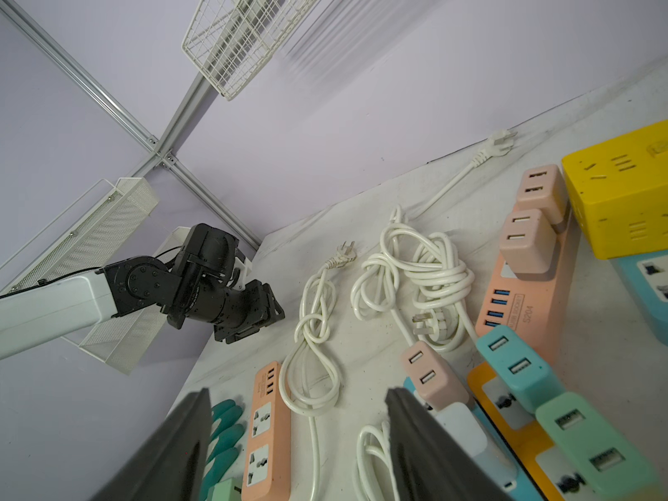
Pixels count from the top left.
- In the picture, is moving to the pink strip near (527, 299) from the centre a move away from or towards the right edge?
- towards
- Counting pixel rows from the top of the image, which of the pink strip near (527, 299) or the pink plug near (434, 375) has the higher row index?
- the pink plug
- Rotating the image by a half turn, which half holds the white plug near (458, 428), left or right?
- left
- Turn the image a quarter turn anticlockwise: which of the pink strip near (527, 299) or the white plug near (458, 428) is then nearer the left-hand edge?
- the pink strip
